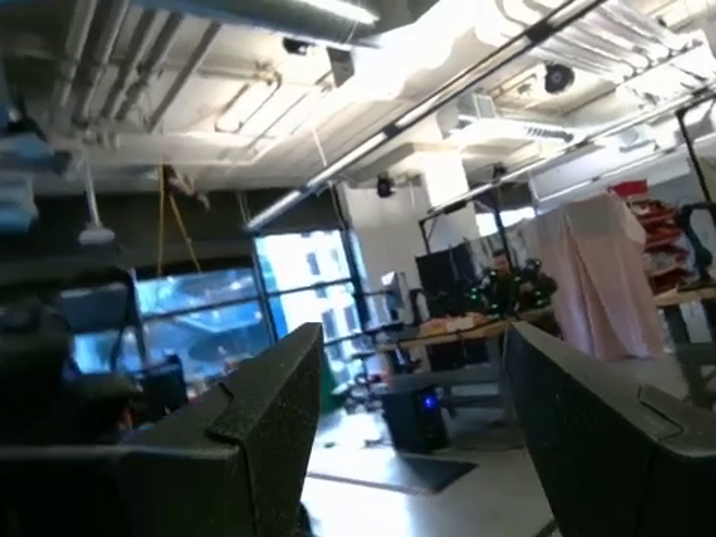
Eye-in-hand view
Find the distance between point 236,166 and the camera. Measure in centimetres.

approx. 421.0 centimetres

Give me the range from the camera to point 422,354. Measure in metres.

approx. 3.350 metres

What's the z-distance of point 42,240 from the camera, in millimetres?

approx. 3820 millimetres

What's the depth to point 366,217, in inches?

approx. 199.2 inches

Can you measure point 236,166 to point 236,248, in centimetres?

approx. 79.0 centimetres

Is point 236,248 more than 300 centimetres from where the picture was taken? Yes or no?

yes

